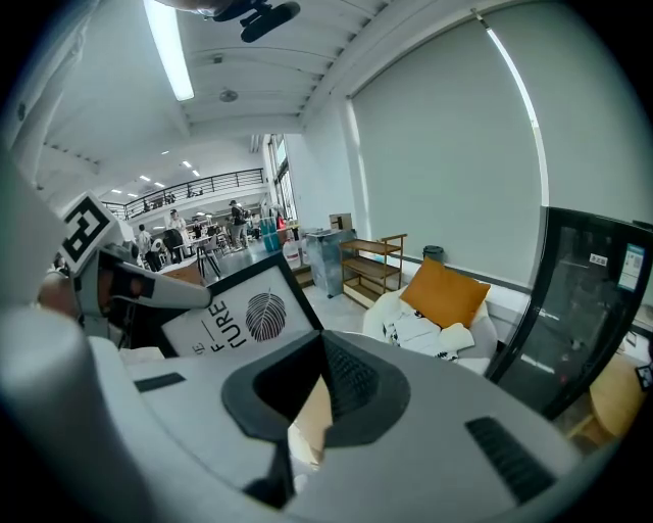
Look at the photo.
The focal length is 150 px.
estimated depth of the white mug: no white mug in this image
